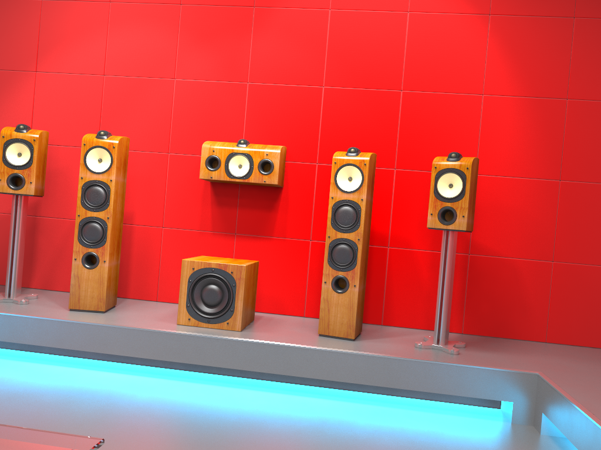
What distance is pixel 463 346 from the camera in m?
2.86

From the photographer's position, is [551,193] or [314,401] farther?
[551,193]

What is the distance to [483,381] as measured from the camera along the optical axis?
8.12 feet

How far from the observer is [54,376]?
2.59 m

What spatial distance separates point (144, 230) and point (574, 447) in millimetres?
2728

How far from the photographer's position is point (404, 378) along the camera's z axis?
99.2 inches

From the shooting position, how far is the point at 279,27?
3.40m

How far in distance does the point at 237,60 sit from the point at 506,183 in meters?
1.89

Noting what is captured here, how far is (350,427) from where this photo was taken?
7.38ft

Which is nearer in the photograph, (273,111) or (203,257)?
(203,257)

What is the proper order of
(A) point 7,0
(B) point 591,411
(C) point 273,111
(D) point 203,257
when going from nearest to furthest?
(B) point 591,411, (D) point 203,257, (C) point 273,111, (A) point 7,0

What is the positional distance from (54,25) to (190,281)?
215 cm

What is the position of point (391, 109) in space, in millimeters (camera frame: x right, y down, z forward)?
(577, -733, 3309)

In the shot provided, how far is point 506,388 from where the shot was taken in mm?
2462

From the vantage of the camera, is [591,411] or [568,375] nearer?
[591,411]

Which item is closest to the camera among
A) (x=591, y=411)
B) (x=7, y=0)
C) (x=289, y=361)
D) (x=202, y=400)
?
(x=591, y=411)

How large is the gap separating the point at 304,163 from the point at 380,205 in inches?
22.1

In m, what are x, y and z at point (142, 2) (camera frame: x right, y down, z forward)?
(-1.07, -1.50, 3.51)

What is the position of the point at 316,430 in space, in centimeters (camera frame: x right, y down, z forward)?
(7, 86, 219)

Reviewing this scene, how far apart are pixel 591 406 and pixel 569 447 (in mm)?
332

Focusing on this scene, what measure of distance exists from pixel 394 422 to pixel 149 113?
247cm

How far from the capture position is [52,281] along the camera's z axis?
3585 millimetres

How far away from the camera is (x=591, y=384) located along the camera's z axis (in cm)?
233
